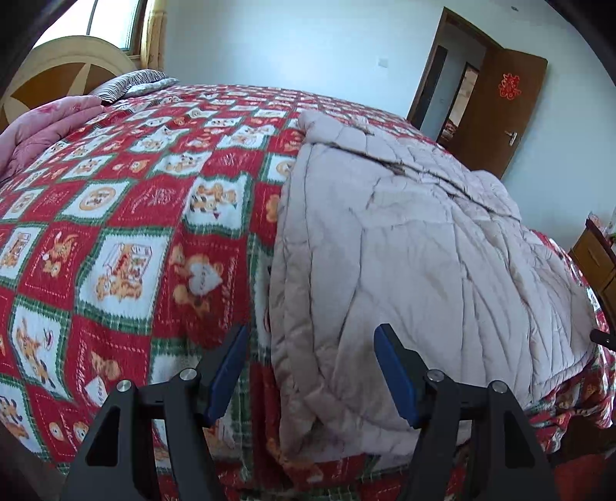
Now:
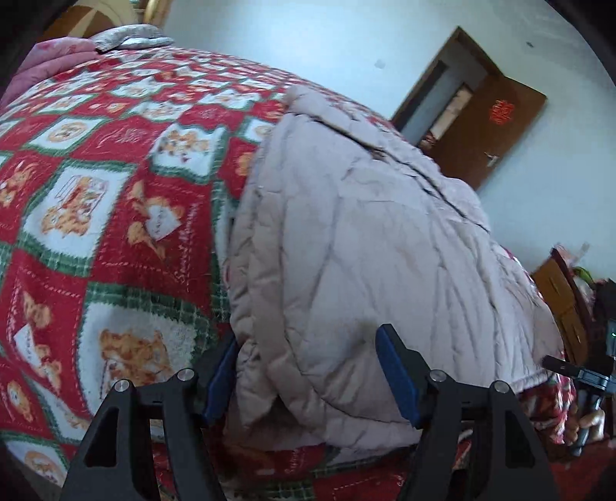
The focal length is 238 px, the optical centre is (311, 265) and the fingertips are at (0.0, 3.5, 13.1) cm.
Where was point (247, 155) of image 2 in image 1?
[274, 199]
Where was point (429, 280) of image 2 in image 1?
[455, 296]
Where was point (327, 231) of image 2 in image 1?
[354, 272]
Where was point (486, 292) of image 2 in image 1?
[517, 291]
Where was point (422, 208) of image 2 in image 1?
[446, 218]
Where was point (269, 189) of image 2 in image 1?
[295, 242]
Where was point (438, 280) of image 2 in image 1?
[465, 293]
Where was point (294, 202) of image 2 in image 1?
[319, 251]
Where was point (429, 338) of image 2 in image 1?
[459, 351]
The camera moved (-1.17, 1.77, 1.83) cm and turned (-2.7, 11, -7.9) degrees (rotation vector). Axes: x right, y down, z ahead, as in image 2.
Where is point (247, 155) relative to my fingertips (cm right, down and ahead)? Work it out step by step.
In image 1: (274, 199)
Lens distortion: too large to triangulate
Estimated depth ≈ 19.8 cm
Right of the camera ≈ -5.9 cm
Down from the camera ≈ -10.1 cm
Offset = (right, down, depth) − fingertips = (-5.9, -10.1, 19.8) − (0.0, 3.5, 13.1) = (-5.9, -13.6, 6.7) cm
If I closed now, would that point be between the fingertips? no
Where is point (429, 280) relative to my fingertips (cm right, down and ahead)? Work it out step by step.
In image 1: (455, 296)
Lens distortion: too large to triangulate
Estimated depth ≈ 16.4 cm
Right of the camera ≈ 8.9 cm
Down from the camera ≈ 1.1 cm
Offset = (right, down, depth) − fingertips = (8.9, 1.1, 16.4) − (0.0, 3.5, 13.1) = (8.9, -2.4, 3.3) cm
If I closed now, would that point be between the fingertips? no
